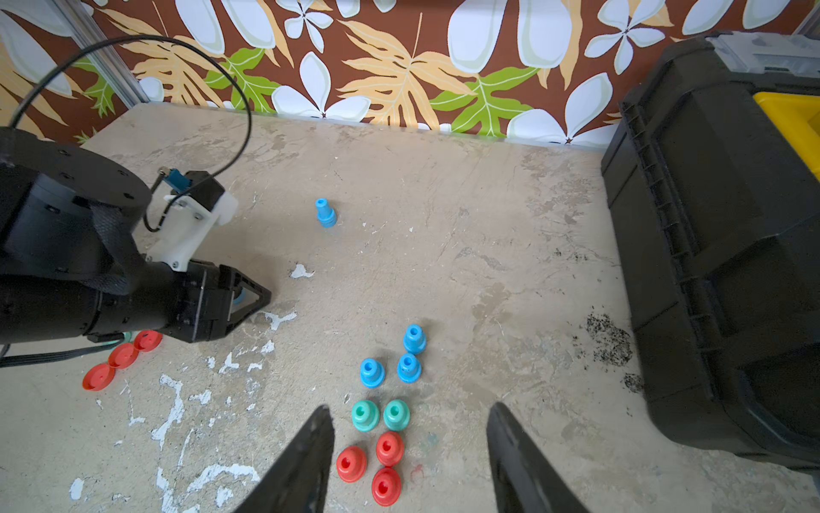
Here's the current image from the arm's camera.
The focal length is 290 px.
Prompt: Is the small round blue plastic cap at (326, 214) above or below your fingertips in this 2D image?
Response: Above.

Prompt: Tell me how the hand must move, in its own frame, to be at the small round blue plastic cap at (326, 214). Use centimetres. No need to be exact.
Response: 12 to the left, 5 down, 34 forward

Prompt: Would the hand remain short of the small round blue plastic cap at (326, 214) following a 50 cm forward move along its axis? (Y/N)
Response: N.

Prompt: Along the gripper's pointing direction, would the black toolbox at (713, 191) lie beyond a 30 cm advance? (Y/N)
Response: N.

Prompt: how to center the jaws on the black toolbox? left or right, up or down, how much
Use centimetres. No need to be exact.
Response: 26 to the right, 2 up

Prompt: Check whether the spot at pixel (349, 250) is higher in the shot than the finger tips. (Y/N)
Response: Y.

